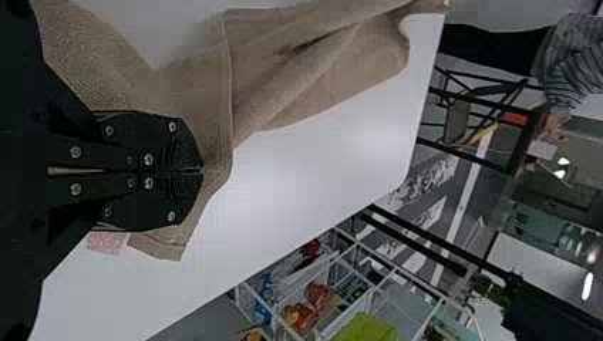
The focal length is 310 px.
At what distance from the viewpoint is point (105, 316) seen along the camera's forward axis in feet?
1.206

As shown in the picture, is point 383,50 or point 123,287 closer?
point 123,287

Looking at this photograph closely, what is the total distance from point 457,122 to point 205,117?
2.242m

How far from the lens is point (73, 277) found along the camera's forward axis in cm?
32.6

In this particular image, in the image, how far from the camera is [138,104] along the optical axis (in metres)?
0.299

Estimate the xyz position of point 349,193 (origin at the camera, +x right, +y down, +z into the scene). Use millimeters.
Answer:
(95, 55, 685)

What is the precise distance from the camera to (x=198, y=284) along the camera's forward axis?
1.500ft

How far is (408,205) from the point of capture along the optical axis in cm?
337.8

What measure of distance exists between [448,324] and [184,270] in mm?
1492

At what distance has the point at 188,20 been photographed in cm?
31.6

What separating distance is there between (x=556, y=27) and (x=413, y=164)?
1.668 m

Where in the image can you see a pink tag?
(107, 242)

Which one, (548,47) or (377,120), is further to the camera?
(548,47)

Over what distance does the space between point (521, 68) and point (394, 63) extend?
5.341 feet

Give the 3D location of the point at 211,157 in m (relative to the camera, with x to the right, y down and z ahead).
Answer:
(-0.106, -0.014, 0.344)

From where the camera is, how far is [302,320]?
59.73 inches

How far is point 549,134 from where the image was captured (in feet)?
5.110

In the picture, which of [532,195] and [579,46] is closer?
[579,46]
